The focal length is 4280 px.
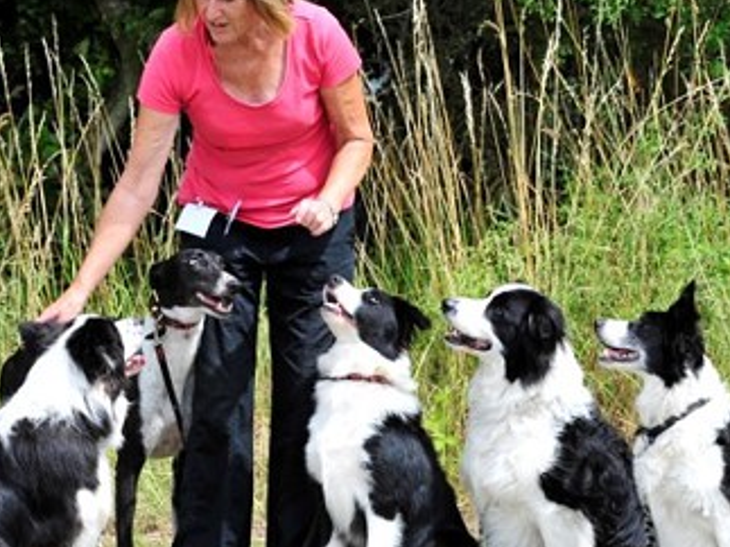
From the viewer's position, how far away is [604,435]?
1385cm

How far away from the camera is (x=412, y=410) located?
1367 centimetres

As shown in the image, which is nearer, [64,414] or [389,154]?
[64,414]

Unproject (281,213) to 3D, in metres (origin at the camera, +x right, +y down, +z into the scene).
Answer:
(-0.26, -0.19, 13.49)

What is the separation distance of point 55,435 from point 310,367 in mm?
1413

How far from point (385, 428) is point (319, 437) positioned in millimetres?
216

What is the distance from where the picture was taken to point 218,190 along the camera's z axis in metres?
13.5

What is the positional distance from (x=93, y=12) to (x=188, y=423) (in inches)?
482

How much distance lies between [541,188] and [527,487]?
16.2 ft

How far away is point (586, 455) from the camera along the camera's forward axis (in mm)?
13705

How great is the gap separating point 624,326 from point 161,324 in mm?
1519

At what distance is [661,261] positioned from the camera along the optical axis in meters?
18.3

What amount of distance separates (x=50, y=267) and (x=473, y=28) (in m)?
4.96

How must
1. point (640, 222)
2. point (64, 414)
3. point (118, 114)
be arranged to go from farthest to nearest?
1. point (118, 114)
2. point (640, 222)
3. point (64, 414)

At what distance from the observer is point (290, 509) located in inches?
551

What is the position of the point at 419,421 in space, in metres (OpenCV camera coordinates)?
(0.17, 0.48, 13.75)

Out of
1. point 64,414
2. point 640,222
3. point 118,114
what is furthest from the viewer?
point 118,114

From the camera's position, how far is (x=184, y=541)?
13.8 metres

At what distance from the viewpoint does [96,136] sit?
2337 cm

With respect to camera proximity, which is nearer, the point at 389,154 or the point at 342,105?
the point at 342,105

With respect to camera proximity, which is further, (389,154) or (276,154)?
(389,154)

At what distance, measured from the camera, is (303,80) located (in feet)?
43.5

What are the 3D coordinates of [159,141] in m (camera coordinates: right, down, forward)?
(-0.65, -0.42, 13.52)
